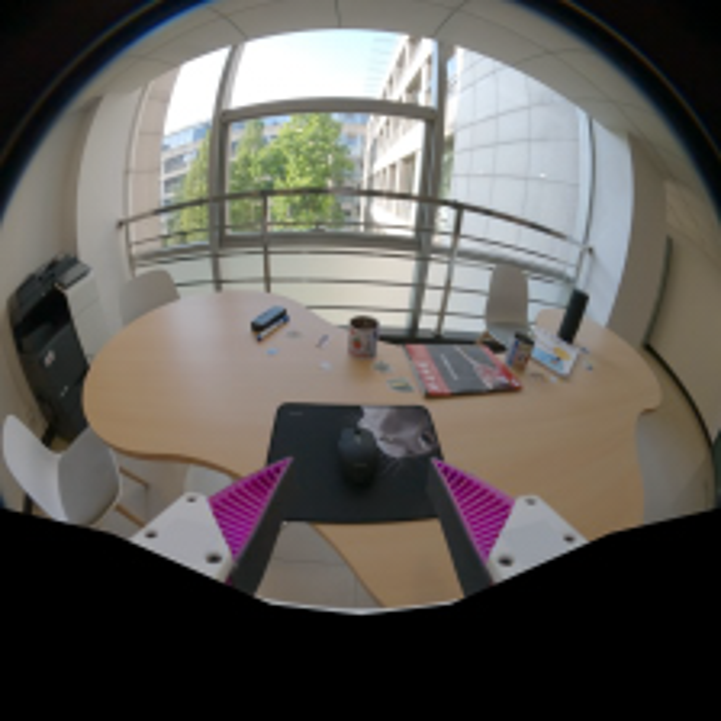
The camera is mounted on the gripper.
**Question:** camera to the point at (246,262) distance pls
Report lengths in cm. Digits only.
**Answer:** 184.2

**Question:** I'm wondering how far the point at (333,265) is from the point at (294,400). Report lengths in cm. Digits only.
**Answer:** 152.8

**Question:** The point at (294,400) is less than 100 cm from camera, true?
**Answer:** yes

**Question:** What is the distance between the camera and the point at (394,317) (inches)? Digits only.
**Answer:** 85.3

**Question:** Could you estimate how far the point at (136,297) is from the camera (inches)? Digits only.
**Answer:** 41.9

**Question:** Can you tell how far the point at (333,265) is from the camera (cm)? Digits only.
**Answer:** 189.3

